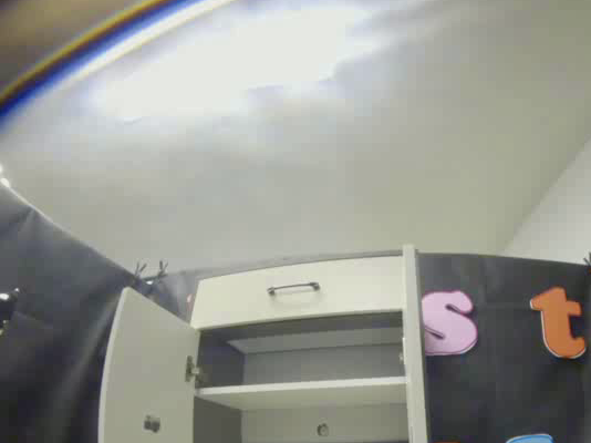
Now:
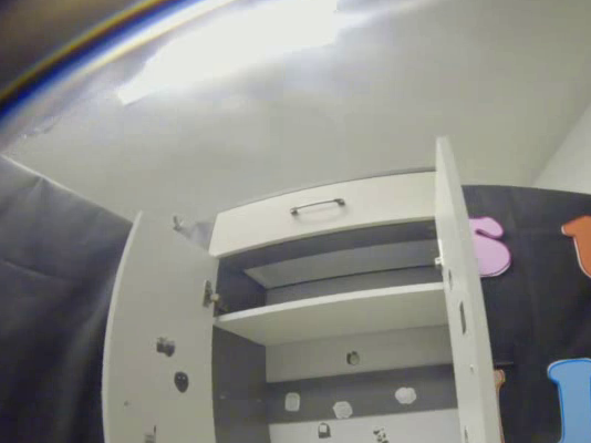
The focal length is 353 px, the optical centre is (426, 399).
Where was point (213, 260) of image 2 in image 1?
[194, 333]
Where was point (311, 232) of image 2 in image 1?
[286, 316]
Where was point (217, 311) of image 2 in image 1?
[198, 384]
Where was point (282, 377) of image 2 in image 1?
[257, 441]
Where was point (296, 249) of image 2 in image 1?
[272, 328]
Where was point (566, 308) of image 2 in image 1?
[527, 384]
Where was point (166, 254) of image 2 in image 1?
[152, 325]
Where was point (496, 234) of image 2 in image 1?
[465, 309]
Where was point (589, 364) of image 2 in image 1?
[545, 440]
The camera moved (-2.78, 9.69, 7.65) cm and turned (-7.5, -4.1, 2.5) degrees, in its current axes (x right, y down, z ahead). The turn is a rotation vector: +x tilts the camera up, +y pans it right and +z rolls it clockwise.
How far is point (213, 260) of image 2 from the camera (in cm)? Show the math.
Match in image 1: (194, 333)
Lens distortion: too large to triangulate
Depth ≈ 58.5 cm
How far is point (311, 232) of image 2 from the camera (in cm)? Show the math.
Match in image 1: (286, 316)
Lens distortion: too large to triangulate
Depth ≈ 59.9 cm
